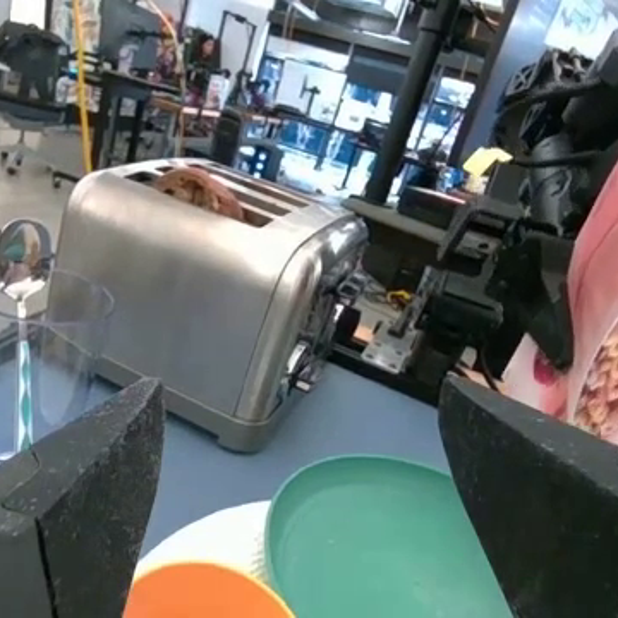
**Question:** How far left or right should I steer the arm to line up with the spoon at (18, 260)? Answer in a sentence.
**Answer:** The left/right gap between the gripper fingers and the spoon at (18, 260) measures 6.0 inches to the left.

**Question:** Can you tell how far the spoon at (18, 260) is from the camera? Answer in a sentence.
**Answer:** Relative to the camera, the spoon at (18, 260) sits at a depth of 13.4 inches.

